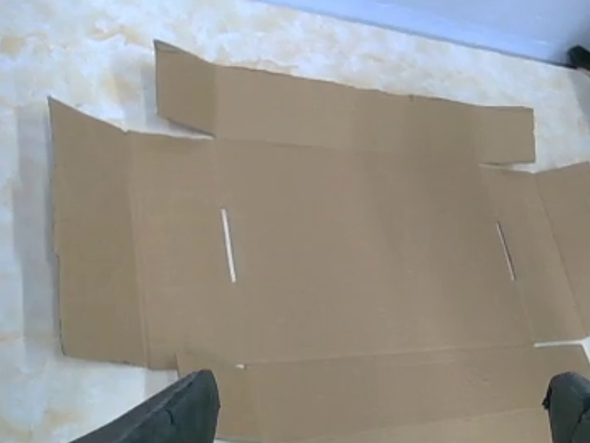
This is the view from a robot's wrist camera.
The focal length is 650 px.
How much reach is still needed along the approach axis to get level with the narrow slit near x=224, y=214? ~27.4 cm
side-to-side offset of the narrow slit near x=224, y=214 from fingertips left by 12.2 cm
